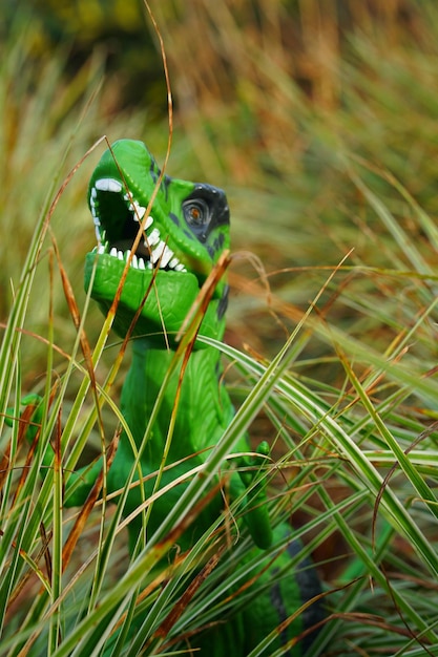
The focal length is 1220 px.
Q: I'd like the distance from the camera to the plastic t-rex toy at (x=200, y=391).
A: 23.3 inches
